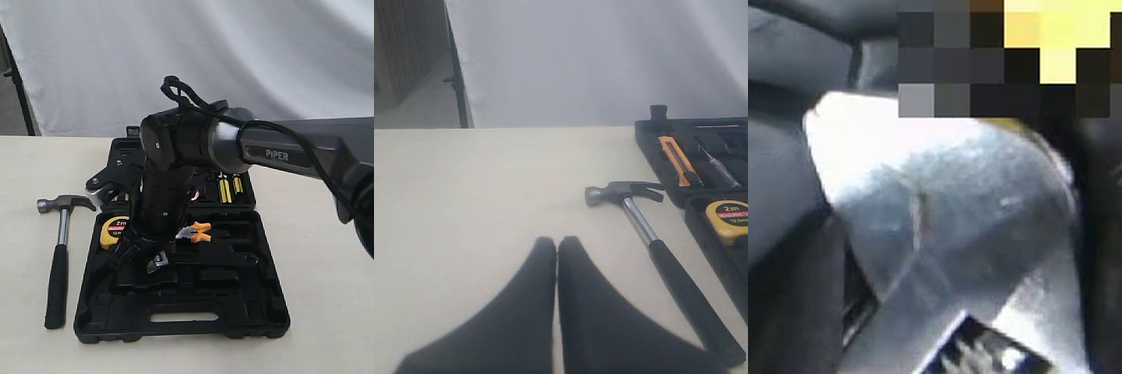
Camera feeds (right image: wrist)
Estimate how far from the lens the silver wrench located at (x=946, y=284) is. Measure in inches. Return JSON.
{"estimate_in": 4.5}
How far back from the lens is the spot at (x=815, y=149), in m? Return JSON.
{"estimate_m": 0.112}
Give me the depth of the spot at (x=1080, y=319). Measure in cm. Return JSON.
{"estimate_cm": 11.6}
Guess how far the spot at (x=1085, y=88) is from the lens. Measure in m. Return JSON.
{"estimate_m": 0.116}
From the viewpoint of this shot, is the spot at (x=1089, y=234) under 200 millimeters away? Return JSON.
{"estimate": true}
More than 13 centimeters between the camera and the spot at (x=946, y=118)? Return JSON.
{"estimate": false}
